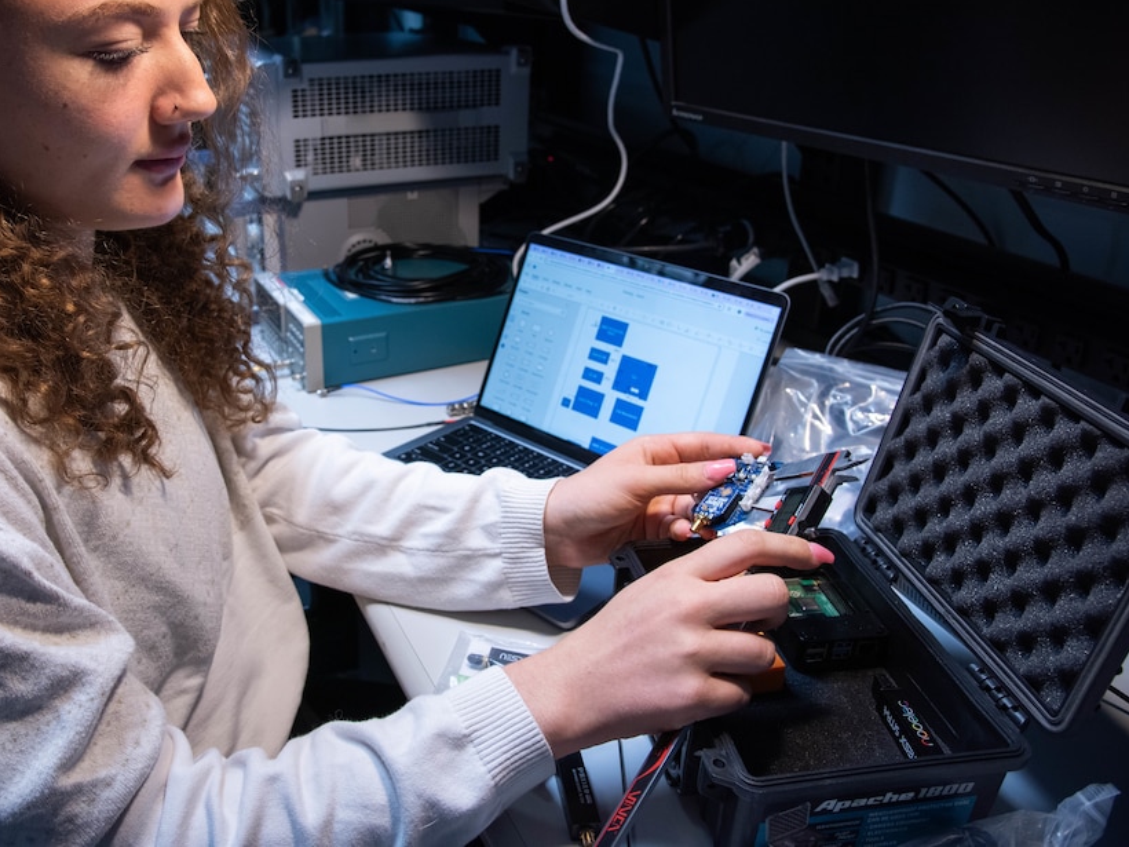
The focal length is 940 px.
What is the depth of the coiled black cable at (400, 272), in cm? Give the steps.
Endpoints: (324, 272), (510, 272)
Actual size: about 30.0 cm
Apparent size = 510 - 324 = 186 px
Distance from the camera = focal length * actual size / apparent size = 940 * 30.0 / 186 = 151.6 cm
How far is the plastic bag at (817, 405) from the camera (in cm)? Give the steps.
Endpoints: (758, 398), (886, 426)
Actual size: about 15.6 cm
Apparent size = sqrt((886 - 758)^2 + (426 - 398)^2) = 131 px
Distance from the camera = focal length * actual size / apparent size = 940 * 15.6 / 131 = 111.9 cm
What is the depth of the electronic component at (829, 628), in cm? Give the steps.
Endpoints: (772, 634), (887, 634)
Actual size: about 9.1 cm
Apparent size = 887 - 772 = 115 px
Distance from the camera = focal length * actual size / apparent size = 940 * 9.1 / 115 = 74.4 cm
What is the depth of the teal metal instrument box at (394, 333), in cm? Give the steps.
Endpoints: (260, 316), (507, 300)
Actual size: about 38.0 cm
Apparent size = sqrt((507 - 260)^2 + (316 - 300)^2) = 248 px
Distance from the camera = focal length * actual size / apparent size = 940 * 38.0 / 248 = 144.0 cm
